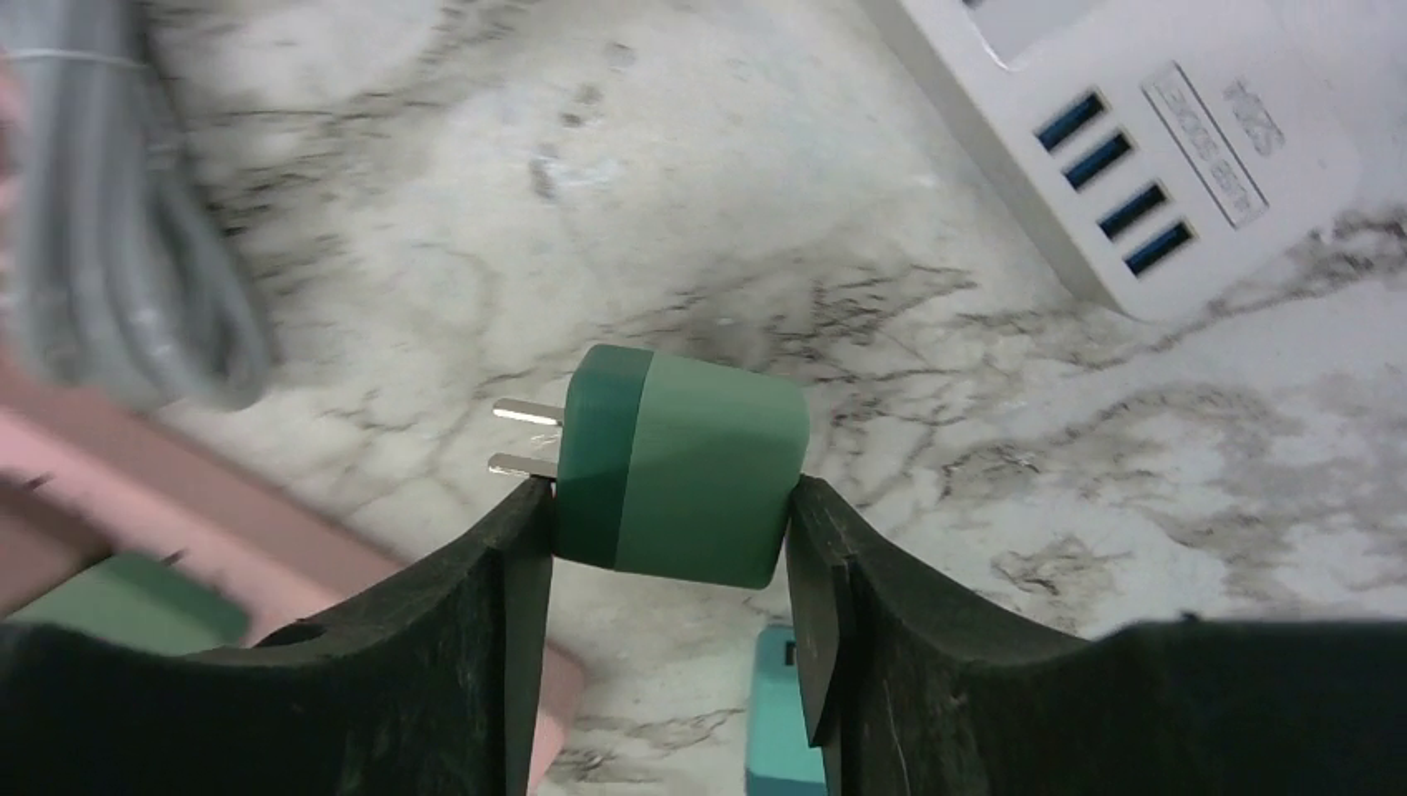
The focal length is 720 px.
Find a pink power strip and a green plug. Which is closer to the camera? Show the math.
Pink power strip: pixel (178, 506), depth: about 19.5 cm
Green plug: pixel (686, 431), depth: about 13.1 cm
Comparison: 13.1 < 19.5
Answer: green plug
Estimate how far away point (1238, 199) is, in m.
0.14
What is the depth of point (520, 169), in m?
0.18
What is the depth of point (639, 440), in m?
0.13
